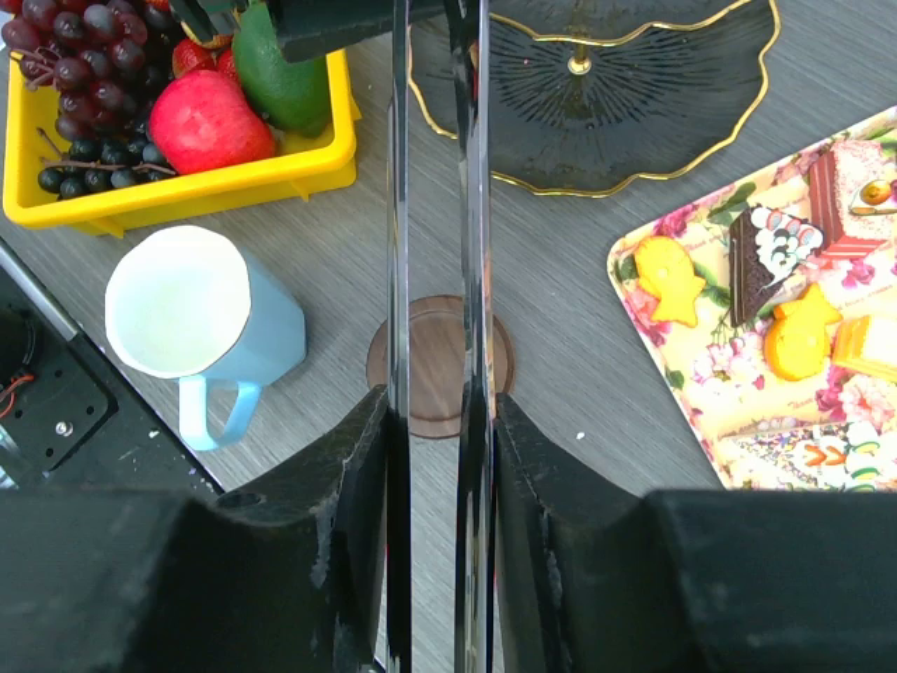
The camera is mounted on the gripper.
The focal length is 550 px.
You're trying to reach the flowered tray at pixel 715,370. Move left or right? In the photo, the flowered tray at pixel 715,370 is found to the right of the gripper.
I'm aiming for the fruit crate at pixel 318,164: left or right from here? Relative to the gripper, the fruit crate is on the left.
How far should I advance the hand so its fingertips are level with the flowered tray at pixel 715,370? The fingertips would draw level with the flowered tray at pixel 715,370 after a forward move of 4.9 inches.
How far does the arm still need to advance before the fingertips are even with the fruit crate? The approach-axis offset between the TCP and the fruit crate is 8.8 inches.
